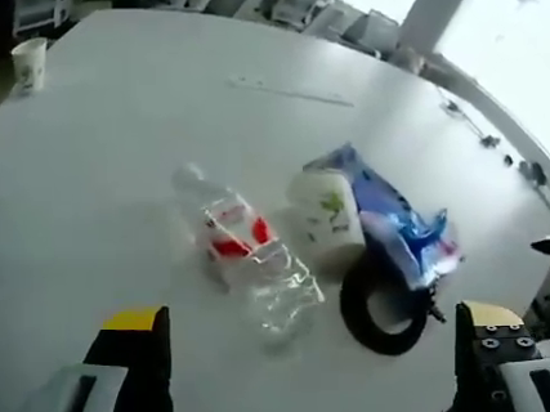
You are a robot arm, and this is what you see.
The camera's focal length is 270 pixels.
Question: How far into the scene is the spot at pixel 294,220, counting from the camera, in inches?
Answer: 12.0 in

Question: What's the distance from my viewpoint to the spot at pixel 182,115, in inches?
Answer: 14.5 in

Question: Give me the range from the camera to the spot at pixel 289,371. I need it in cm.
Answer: 19.5 cm

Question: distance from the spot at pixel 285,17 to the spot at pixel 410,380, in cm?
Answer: 344.6 cm

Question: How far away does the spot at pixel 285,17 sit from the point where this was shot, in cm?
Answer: 267.7 cm

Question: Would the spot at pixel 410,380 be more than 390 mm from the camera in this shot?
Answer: no

